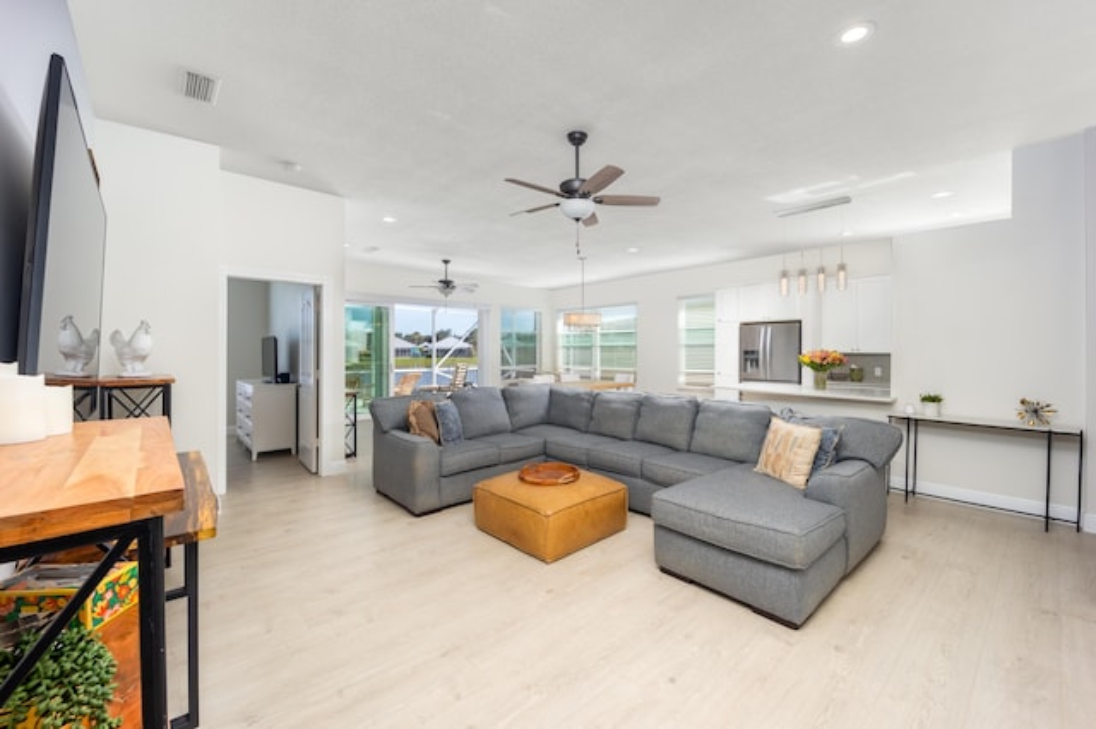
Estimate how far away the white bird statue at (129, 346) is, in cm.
312.1
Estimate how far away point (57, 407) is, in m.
0.938
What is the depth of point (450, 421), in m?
4.117
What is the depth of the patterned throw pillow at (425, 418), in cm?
406.2
